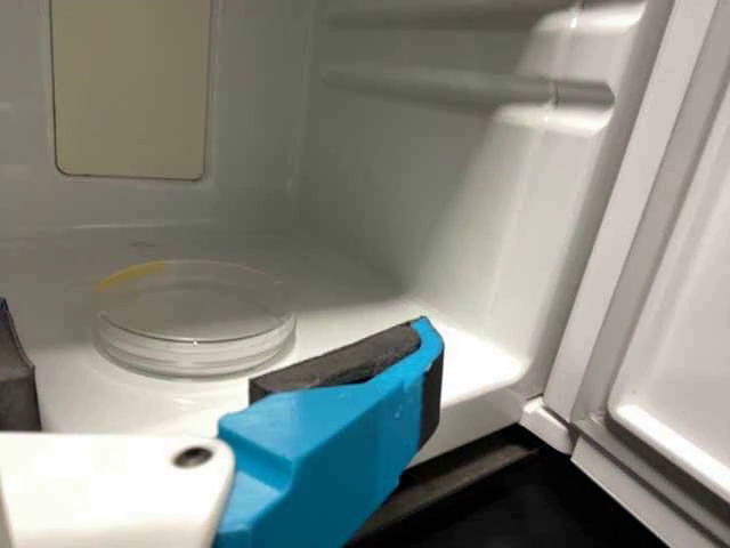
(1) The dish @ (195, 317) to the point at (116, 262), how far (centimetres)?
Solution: about 10.3 cm
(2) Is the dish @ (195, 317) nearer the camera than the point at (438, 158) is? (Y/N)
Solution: Y
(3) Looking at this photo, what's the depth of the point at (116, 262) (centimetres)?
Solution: about 33.6 cm
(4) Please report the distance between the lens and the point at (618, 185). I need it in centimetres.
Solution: about 22.5 cm
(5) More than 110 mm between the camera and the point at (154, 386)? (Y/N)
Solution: Y
